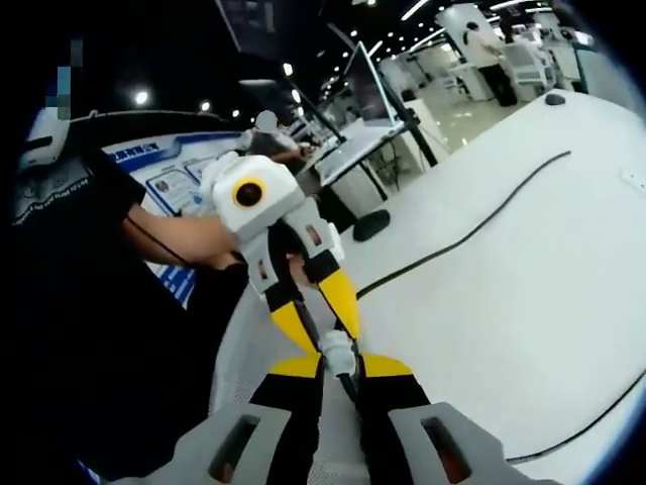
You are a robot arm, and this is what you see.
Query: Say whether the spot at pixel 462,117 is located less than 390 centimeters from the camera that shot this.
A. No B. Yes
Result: B
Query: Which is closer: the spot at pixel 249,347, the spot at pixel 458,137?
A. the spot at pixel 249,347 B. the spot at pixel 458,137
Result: A
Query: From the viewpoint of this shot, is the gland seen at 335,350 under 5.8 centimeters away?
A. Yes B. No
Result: B
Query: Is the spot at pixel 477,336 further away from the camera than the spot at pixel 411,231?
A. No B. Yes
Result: A
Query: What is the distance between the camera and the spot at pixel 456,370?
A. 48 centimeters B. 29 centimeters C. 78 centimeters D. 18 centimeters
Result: D
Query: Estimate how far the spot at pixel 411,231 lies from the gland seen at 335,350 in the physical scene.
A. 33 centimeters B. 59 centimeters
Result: A
